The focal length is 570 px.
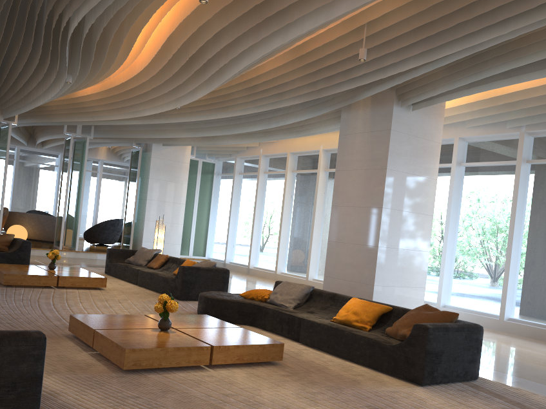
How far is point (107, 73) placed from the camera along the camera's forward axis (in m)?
11.2

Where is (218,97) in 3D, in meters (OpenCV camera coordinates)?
(-1.06, -2.10, 11.45)

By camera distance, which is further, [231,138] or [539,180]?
[231,138]

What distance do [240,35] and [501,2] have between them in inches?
121

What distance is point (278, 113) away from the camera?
11.7 metres

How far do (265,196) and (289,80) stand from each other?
756 centimetres

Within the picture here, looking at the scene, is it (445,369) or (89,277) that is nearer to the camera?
(445,369)

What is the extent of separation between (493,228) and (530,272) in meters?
1.07

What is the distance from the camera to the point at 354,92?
30.0 feet

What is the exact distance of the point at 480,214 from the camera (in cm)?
1064

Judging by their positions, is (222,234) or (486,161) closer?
(486,161)

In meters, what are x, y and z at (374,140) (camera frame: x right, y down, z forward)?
(1.66, -1.05, 9.41)

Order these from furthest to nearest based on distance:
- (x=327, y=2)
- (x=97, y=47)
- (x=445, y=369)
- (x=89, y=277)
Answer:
(x=97, y=47)
(x=89, y=277)
(x=327, y=2)
(x=445, y=369)

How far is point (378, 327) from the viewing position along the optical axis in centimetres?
643

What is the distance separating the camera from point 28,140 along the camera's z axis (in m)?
21.4

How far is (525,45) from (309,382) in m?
4.41

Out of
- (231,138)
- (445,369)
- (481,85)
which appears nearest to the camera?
(445,369)

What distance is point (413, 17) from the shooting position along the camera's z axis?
656 cm

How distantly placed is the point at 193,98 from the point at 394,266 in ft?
15.3

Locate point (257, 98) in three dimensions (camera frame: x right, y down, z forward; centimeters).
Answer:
(-28, -194, 1066)

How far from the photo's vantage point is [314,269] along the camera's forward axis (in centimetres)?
1435

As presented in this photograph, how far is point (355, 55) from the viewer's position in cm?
789

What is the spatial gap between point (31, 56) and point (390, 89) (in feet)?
22.4
